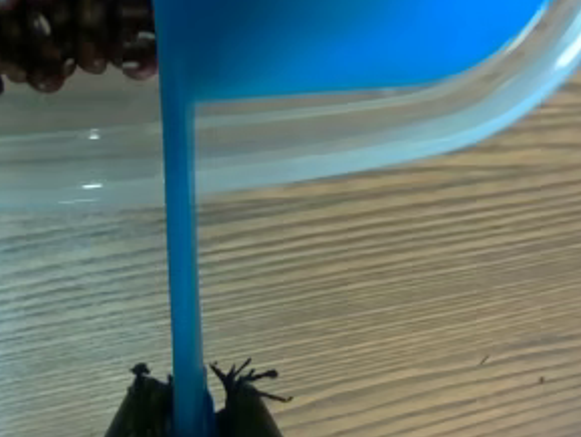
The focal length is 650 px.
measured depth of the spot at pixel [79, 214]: 19.0cm.
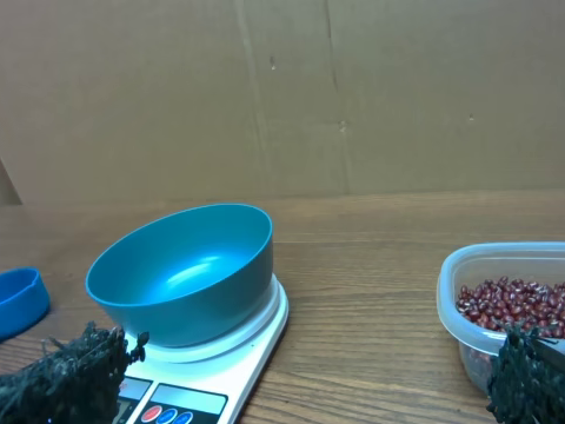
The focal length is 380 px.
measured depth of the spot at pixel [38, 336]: 45.7cm.
